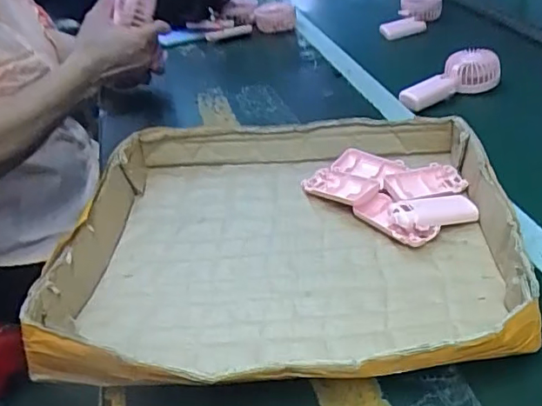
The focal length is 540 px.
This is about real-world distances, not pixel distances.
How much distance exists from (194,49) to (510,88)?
68.1cm

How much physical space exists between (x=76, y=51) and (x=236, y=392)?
564 millimetres

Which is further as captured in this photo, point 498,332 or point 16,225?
point 16,225

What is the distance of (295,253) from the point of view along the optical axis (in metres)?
0.553

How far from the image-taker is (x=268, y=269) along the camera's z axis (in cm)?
54.2

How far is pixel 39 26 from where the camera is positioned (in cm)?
102.6

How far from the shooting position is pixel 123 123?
95.5cm

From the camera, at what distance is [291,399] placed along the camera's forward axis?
0.408 m

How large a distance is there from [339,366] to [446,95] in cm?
62.7

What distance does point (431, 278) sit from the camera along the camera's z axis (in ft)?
1.603

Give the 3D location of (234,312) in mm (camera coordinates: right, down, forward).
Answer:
(-31, 100, 495)

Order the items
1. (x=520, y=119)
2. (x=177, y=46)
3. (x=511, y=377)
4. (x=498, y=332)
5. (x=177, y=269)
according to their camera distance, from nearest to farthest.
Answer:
(x=498, y=332), (x=511, y=377), (x=177, y=269), (x=520, y=119), (x=177, y=46)

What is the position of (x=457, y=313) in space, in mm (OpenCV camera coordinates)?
(161, 96, 440)

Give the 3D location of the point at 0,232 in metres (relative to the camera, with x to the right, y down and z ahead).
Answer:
(-0.396, 0.048, 0.891)

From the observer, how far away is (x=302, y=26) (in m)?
1.345

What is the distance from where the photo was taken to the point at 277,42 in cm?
127.0

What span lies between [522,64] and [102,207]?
742 millimetres

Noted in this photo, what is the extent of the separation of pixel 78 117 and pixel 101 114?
0.152 meters

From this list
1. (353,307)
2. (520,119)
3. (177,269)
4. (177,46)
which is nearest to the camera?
(353,307)

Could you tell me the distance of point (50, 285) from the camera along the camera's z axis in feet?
1.516

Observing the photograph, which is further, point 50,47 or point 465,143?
point 50,47

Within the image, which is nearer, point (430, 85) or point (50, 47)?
point (430, 85)

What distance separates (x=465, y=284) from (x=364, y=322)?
0.104 metres
